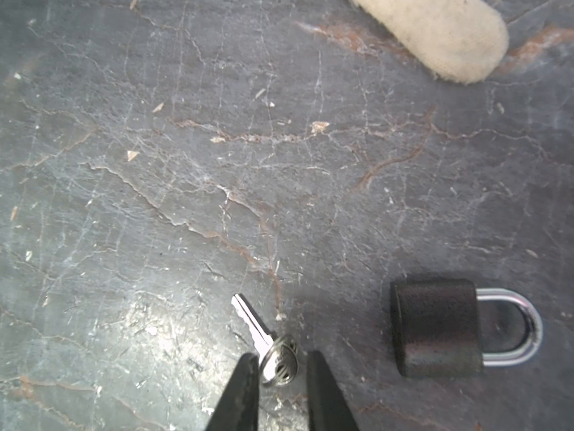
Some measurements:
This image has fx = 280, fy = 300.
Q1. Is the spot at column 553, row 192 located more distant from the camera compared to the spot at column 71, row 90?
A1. no

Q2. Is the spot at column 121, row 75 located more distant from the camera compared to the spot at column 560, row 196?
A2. yes

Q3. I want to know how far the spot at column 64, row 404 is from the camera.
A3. 12.5 cm

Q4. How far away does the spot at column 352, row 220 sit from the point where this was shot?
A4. 11.9 cm

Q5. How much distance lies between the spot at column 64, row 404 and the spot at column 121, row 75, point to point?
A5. 14.6 cm

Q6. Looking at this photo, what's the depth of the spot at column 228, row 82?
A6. 12.9 cm

